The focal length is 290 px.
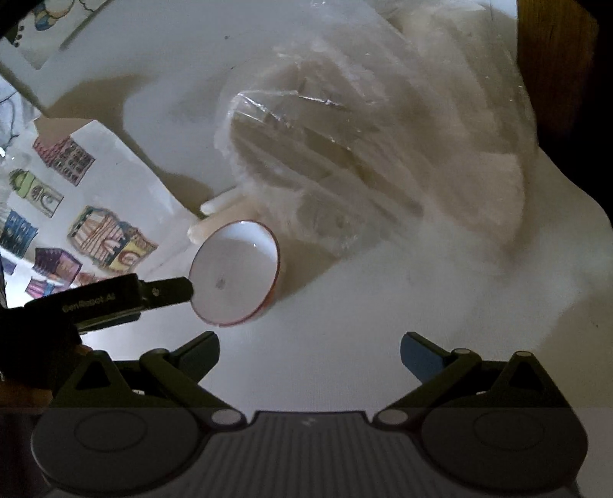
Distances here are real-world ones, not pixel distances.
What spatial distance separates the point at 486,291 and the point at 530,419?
0.490 ft

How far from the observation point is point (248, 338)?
22.9 cm

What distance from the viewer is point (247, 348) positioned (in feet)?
0.740

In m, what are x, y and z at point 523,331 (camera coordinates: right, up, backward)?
(0.147, -0.046, -0.151)

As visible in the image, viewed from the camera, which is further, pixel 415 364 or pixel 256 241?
pixel 256 241

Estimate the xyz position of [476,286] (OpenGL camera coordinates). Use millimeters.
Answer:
(117, -15, -177)

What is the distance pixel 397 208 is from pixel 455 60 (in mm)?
97

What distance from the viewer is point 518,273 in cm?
16.5

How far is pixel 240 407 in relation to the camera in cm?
20.7

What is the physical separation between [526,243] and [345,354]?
163 mm

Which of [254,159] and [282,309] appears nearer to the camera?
[254,159]

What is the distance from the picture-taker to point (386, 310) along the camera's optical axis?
196 mm

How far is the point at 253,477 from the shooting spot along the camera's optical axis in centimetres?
3.7

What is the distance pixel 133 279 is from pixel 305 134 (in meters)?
0.117

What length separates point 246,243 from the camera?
0.240 m

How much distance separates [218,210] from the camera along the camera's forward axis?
0.871ft

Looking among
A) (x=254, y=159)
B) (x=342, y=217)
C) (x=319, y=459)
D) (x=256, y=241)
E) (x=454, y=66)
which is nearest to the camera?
(x=319, y=459)

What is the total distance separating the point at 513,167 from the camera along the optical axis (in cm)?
10.6

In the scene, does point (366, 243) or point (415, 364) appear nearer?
point (415, 364)

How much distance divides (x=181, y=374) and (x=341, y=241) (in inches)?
5.98

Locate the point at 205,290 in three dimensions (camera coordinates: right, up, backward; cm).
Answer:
(-9.2, -2.3, -23.7)

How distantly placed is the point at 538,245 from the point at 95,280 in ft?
1.515

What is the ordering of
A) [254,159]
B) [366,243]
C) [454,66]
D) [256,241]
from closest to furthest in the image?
[454,66] → [254,159] → [366,243] → [256,241]
